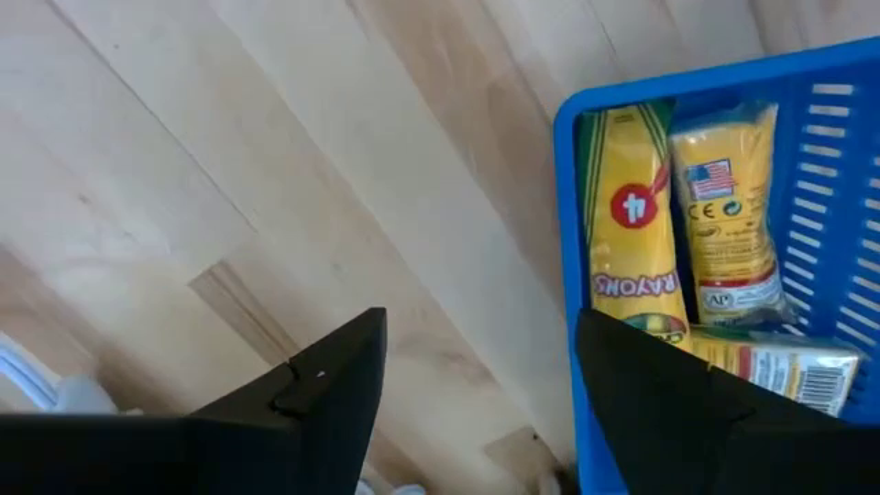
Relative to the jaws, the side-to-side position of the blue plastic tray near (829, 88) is 11.8cm to the right.
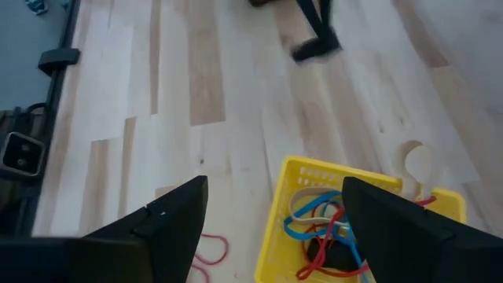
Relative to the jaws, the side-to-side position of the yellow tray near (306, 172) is 4.3cm to the right.
